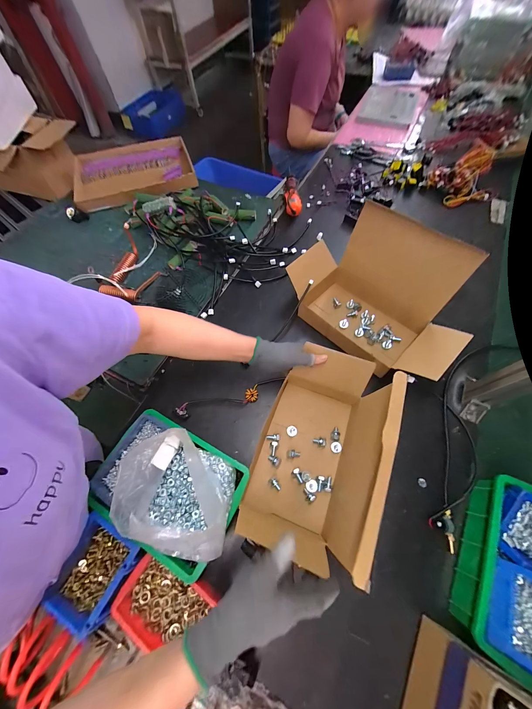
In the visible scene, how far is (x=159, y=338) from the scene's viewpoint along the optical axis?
0.389 metres

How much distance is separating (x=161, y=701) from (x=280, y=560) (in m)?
0.145

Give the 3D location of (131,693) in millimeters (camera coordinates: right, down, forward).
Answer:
(-122, 307, 219)

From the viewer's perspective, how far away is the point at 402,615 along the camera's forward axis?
379 millimetres

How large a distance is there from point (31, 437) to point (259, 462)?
0.372 meters

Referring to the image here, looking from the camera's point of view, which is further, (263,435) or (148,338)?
(263,435)

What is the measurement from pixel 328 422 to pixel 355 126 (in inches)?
55.79

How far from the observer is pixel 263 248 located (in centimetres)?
75.3

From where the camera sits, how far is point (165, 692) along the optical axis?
0.712 ft

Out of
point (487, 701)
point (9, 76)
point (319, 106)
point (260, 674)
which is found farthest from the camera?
point (319, 106)

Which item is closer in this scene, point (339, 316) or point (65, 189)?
point (339, 316)

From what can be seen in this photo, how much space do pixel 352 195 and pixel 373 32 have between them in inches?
67.15

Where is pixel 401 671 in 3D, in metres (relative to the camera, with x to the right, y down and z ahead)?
(0.201, 0.468, 0.358)

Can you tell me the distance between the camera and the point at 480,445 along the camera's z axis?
0.503m

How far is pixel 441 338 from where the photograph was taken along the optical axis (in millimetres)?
503

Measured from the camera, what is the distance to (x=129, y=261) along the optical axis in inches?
27.68

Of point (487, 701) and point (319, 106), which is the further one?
point (319, 106)

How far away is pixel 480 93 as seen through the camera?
1176 mm

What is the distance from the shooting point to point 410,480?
0.482 m

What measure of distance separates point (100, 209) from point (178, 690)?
1.174 meters

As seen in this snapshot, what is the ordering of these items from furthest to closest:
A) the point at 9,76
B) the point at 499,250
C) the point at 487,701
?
1. the point at 9,76
2. the point at 499,250
3. the point at 487,701

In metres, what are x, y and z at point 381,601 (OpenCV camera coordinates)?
(0.189, 0.404, 0.396)

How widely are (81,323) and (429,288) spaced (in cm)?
61.2
